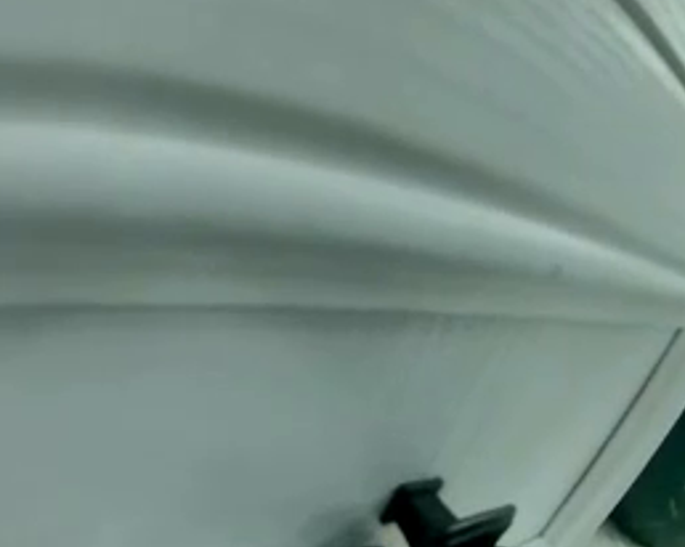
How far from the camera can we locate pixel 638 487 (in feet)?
1.958

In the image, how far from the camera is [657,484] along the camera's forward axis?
56.5 centimetres

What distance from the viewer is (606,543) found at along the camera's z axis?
0.625 meters

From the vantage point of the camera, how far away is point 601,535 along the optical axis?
25.42 inches

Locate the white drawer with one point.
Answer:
(205, 396)
